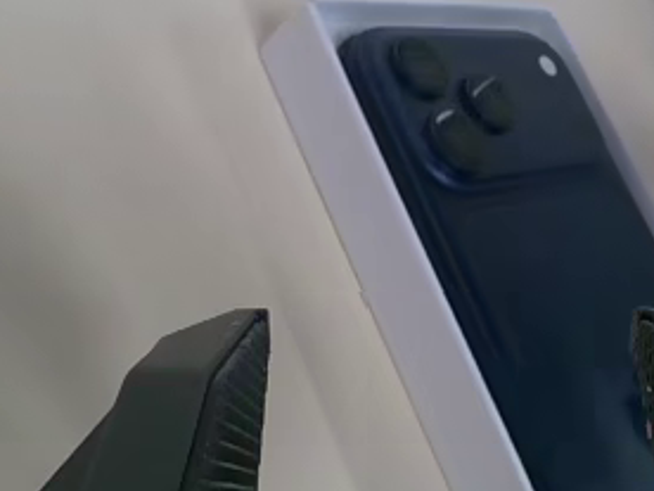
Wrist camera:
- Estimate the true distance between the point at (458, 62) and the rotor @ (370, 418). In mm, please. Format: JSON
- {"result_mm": null}
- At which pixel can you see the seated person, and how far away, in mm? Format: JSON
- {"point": null, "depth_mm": null}
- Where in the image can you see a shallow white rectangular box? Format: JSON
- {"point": [373, 278]}
